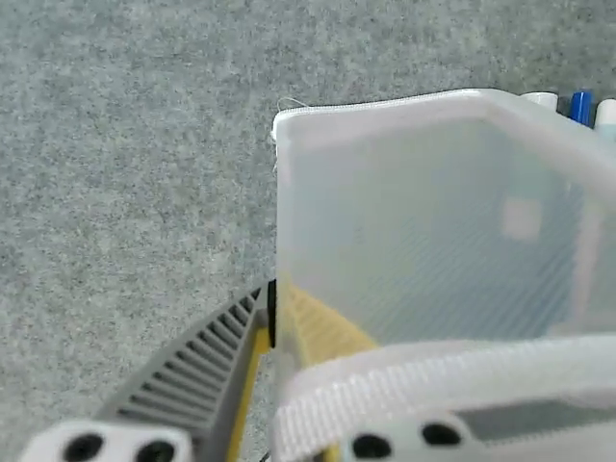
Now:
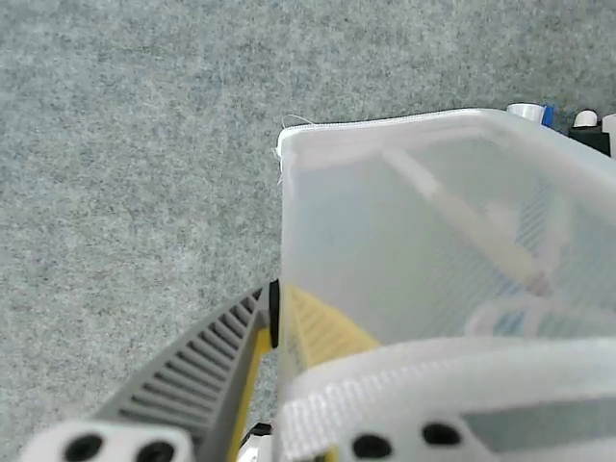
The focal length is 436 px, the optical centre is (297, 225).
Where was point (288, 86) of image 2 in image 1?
[315, 87]
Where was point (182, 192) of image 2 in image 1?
[211, 194]
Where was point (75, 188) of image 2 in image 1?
[109, 192]
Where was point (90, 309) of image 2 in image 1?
[122, 311]
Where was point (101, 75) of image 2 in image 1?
[134, 82]
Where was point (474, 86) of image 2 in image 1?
[505, 80]
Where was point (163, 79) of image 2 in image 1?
[193, 84]
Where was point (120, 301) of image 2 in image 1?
[152, 304]
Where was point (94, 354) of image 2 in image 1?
[126, 357]
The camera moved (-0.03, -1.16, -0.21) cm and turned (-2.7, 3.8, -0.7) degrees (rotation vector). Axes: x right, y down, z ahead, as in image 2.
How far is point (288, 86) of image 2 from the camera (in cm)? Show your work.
Same point in image 1: (315, 87)
Lens distortion: small
With the camera's turn undone = (315, 87) rotated by (2.7, -3.8, 0.7) degrees = (288, 64)
Disparity in y = 64 − 86 = -22 px
Pixels from centre = 64 − 225 = -161 px
Depth = (focal length × move down − pixels from centre × move ahead) / disparity = (436 × (-1.16) − (-161) × (-0.21)) / (-22) = (-505.76 − 33.81) / (-22) = -539.57 / (-22) = 24.5 cm
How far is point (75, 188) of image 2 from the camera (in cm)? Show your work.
Same point in image 1: (109, 192)
Lens distortion: small
With the camera's turn undone = (109, 192) rotated by (2.7, -3.8, 0.7) degrees = (73, 167)
Disparity in y = 167 − 188 = -21 px
Pixels from centre = 167 − 225 = -58 px
Depth = (focal length × move down − pixels from centre × move ahead) / disparity = (436 × (-1.16) − (-58) × (-0.21)) / (-21) = (-505.76 − 12.18) / (-21) = -517.94 / (-21) = 24.7 cm
